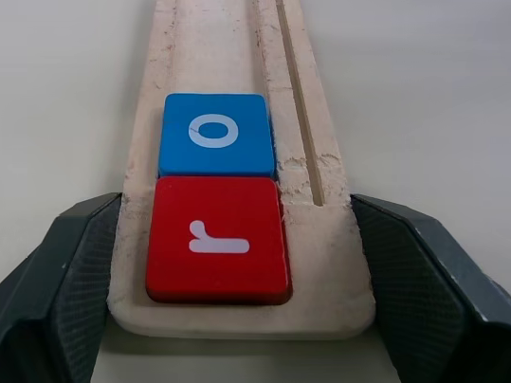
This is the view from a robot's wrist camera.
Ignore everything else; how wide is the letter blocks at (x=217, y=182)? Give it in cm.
Close to 3.1 cm.
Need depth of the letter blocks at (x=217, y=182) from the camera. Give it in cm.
I'd say 9.5 cm.
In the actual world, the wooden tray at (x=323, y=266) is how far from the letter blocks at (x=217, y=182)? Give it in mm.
Straight line: 33 mm.
